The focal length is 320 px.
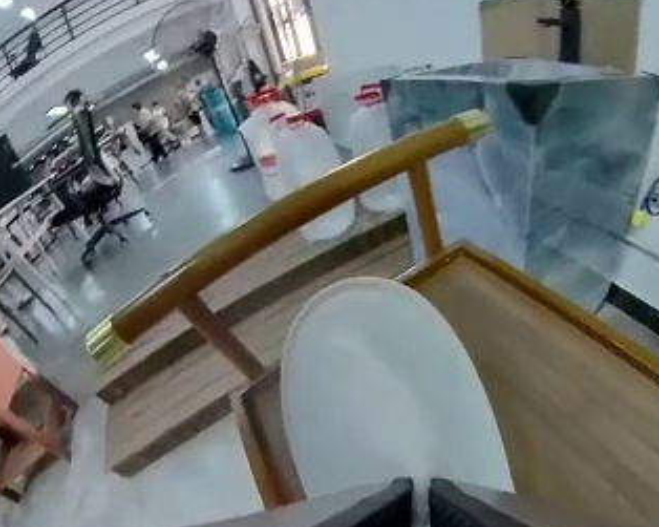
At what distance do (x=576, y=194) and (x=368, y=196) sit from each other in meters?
1.088

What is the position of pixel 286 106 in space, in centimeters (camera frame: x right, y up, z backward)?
(-23.0, 76.5, -156.2)

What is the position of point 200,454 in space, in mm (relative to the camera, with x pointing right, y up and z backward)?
(-512, -668, -1048)

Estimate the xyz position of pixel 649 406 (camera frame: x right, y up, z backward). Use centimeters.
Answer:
(22.4, -9.5, -13.5)

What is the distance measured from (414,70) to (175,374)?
5.876 ft

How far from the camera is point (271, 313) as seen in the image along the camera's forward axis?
1.410m

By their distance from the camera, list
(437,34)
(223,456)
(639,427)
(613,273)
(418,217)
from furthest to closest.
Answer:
(437,34)
(223,456)
(613,273)
(418,217)
(639,427)

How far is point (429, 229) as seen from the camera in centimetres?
33.0

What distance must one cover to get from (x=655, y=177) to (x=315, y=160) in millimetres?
1221

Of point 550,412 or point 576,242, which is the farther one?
point 576,242

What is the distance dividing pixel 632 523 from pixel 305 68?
3.256 metres

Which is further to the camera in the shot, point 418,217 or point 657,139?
point 657,139

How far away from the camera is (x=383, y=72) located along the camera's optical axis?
1.574 meters

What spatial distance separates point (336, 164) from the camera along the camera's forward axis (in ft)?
4.584

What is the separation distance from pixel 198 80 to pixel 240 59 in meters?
0.816

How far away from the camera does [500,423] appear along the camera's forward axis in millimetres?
187

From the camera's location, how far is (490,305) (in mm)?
271

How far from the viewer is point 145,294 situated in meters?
0.251

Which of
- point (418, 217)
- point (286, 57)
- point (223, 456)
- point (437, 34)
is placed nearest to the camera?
point (418, 217)

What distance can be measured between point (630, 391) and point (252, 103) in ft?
6.174

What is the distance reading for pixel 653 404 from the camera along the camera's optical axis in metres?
0.133

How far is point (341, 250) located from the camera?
147.8 cm

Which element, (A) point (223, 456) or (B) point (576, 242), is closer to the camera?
(B) point (576, 242)
